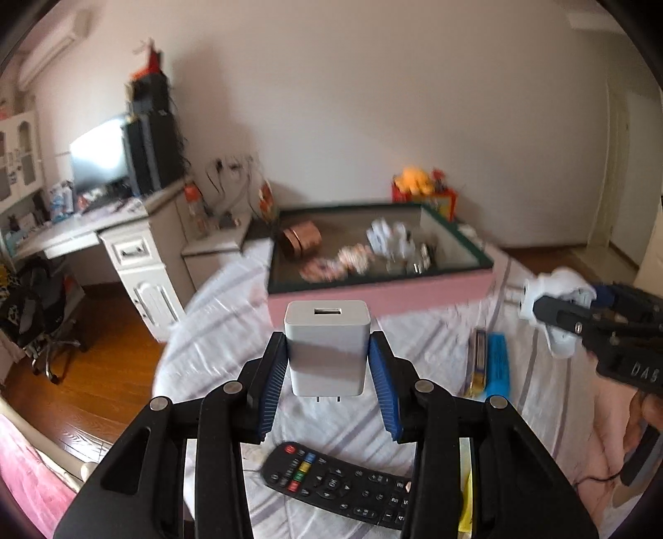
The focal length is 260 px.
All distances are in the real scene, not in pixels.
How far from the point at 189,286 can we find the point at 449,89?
5.757 feet

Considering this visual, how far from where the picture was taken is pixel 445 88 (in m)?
1.04

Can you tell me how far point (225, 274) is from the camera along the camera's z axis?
1.226 feet

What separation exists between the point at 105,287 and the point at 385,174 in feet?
7.27

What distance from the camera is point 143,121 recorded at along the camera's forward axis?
0.72 m

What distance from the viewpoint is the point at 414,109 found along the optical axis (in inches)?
43.93

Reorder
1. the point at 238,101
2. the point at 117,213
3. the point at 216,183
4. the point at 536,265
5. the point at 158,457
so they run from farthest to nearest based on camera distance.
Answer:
the point at 536,265, the point at 216,183, the point at 238,101, the point at 117,213, the point at 158,457

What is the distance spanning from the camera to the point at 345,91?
1048 millimetres

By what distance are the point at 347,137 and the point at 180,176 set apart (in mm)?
882

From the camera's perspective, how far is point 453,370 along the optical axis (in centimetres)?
21.6

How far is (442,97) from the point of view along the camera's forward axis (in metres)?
1.07

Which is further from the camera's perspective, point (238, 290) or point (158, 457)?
point (238, 290)

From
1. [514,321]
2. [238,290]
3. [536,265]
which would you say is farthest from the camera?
[536,265]

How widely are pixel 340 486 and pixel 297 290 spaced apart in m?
0.18

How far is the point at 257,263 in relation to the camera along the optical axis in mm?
394

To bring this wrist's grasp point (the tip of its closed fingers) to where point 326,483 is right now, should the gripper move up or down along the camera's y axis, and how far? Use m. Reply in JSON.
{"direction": "down", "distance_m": 0.109}

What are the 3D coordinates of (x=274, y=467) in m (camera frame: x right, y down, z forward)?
(-0.036, 0.140, 0.143)

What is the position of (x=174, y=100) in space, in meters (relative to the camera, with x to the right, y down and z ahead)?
(-0.788, -0.905, 0.938)

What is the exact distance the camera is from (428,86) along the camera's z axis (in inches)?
41.00

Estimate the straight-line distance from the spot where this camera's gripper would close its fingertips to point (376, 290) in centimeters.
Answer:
14.6

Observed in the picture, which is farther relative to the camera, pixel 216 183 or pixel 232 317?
pixel 216 183

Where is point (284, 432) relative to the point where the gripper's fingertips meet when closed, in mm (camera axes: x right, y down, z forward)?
(-32, 94, 46)

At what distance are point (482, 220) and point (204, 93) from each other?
6.190ft

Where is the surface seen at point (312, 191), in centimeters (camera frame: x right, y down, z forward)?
(-6.5, -43.7, 132.6)

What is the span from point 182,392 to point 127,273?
994 millimetres

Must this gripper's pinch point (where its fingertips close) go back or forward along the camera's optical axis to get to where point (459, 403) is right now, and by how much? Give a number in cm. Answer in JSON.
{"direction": "back", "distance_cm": 6.3}

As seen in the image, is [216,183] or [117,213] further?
[216,183]
